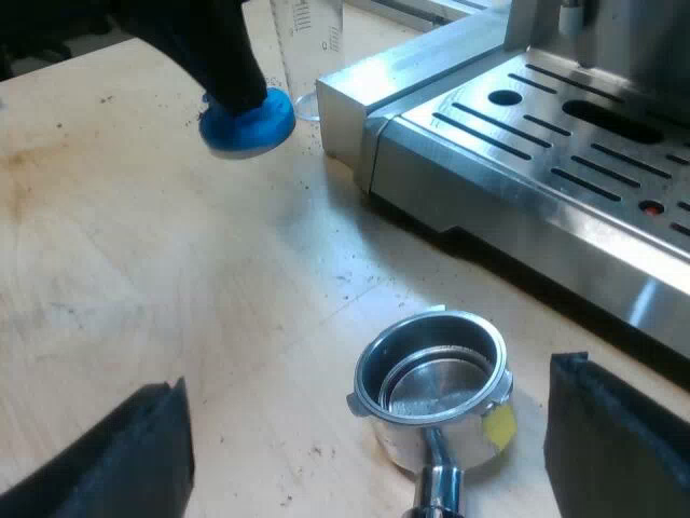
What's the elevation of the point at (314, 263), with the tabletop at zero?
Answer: 0.000 metres
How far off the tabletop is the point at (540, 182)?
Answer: 0.056 metres
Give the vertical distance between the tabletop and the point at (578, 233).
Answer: 0.052 metres
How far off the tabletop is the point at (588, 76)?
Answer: 0.057 metres
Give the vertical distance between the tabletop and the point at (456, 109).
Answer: 0.057 metres
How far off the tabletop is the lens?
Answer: 0.236 metres
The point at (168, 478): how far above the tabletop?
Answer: 0.148 metres
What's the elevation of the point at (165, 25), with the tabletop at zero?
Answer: 0.132 metres
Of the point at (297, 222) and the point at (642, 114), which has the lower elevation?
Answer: The point at (297, 222)
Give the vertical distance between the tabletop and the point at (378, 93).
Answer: 0.051 metres
